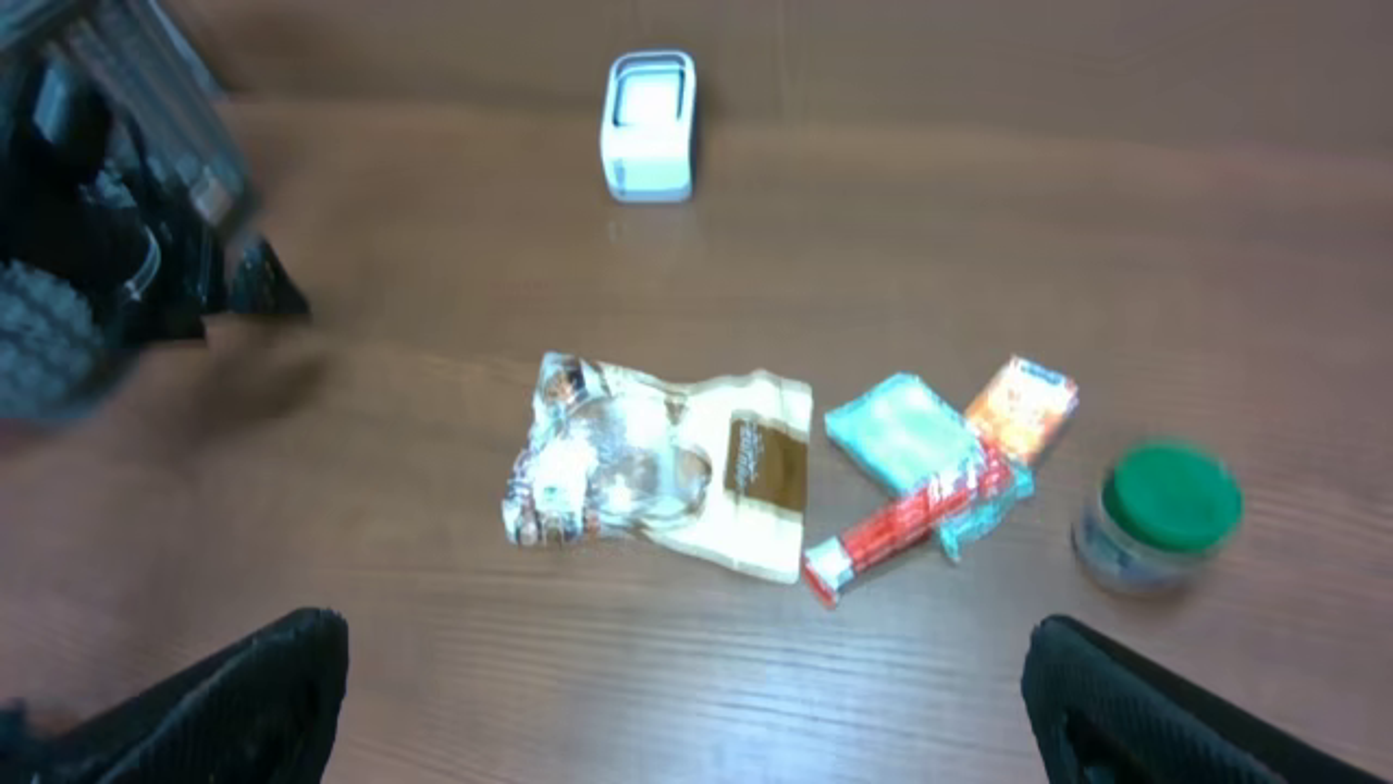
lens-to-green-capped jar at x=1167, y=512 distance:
0.390 meters.
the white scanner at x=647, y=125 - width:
0.093 meters.
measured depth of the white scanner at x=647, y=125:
0.696 meters.
